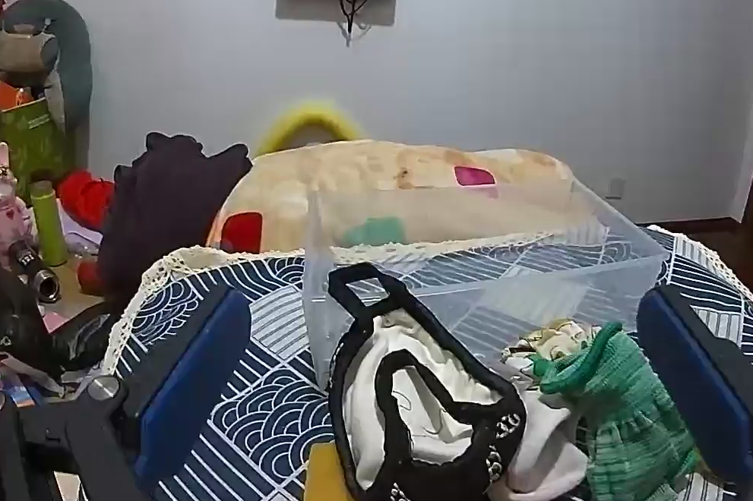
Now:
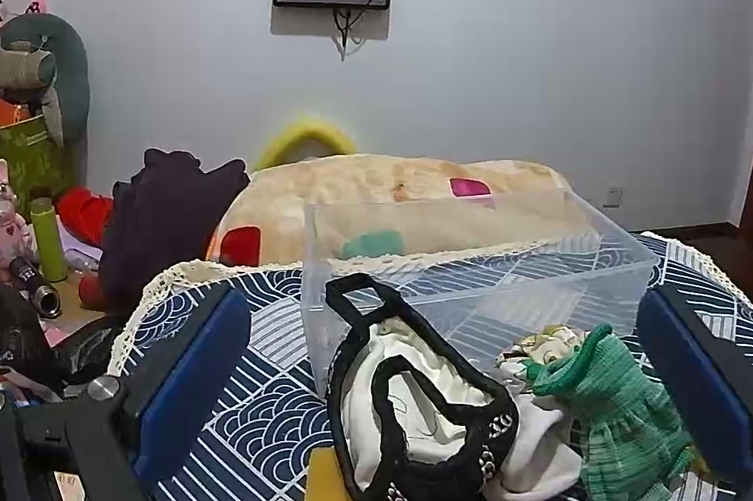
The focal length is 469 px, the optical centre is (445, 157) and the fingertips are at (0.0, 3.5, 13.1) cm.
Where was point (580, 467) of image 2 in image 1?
[585, 466]
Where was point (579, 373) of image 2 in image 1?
[588, 371]
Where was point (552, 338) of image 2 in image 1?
[558, 333]
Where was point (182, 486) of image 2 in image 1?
[181, 484]
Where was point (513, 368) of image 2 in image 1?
[519, 363]
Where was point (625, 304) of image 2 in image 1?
[631, 298]
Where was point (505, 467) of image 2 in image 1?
[512, 467]
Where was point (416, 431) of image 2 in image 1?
[420, 429]
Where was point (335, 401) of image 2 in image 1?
[337, 396]
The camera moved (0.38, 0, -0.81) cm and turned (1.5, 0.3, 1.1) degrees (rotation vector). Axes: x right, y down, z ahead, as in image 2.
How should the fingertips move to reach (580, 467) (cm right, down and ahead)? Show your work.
Match in image 1: (585, 466)
Lens distortion: too large to triangulate
Estimated depth ≈ 20.4 cm
Right of the camera ≈ 7.3 cm
Down from the camera ≈ 16.7 cm
Offset = (right, down, depth) − fingertips = (7.3, 16.7, 20.4) − (0.0, 3.5, 13.1) = (7.3, 13.2, 7.3) cm
Between the fingers? no
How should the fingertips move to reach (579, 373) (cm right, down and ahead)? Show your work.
Match in image 1: (588, 371)
Lens distortion: too large to triangulate
Estimated depth ≈ 21.3 cm
Right of the camera ≈ 6.8 cm
Down from the camera ≈ 11.0 cm
Offset = (right, down, depth) − fingertips = (6.8, 11.0, 21.3) − (0.0, 3.5, 13.1) = (6.8, 7.5, 8.2) cm
Between the fingers? no
